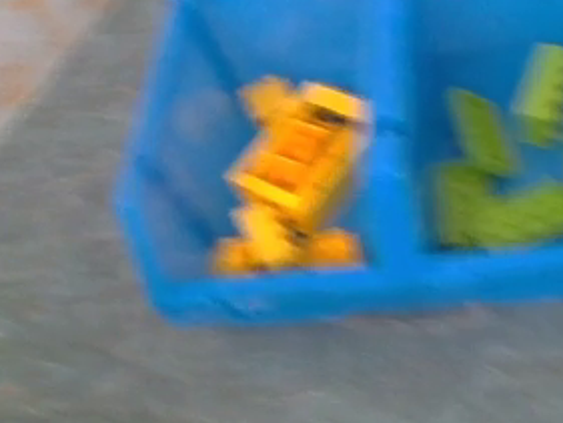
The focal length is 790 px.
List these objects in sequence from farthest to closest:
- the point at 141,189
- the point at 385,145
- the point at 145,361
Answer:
the point at 145,361 → the point at 141,189 → the point at 385,145

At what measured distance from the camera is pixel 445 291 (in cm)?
43.7

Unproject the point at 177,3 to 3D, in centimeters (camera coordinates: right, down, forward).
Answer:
(-7.0, -14.3, 54.6)

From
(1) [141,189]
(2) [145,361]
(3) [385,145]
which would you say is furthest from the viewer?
(2) [145,361]

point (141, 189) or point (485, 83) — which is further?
point (485, 83)

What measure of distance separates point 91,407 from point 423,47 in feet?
1.078

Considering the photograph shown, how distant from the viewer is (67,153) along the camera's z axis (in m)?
0.667

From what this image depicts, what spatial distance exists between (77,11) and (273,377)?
20.08 inches

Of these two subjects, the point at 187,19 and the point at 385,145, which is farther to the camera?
the point at 187,19

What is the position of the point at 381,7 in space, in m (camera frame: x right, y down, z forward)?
(0.062, -0.125, 0.473)

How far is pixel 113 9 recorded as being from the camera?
30.13 inches

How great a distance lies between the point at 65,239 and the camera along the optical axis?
24.07 inches

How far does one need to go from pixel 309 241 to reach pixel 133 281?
0.134 meters

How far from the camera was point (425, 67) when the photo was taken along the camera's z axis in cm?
55.3

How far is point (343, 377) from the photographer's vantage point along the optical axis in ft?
1.540

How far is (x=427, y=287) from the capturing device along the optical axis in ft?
1.422

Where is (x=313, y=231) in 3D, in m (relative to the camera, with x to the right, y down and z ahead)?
(0.022, 0.013, 0.521)

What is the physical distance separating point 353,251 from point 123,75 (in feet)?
1.009

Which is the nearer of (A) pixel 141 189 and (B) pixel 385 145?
(B) pixel 385 145

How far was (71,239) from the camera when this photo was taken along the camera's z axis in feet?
1.998

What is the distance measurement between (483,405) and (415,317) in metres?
0.070

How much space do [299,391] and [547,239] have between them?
0.175m

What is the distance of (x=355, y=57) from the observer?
59.5 centimetres
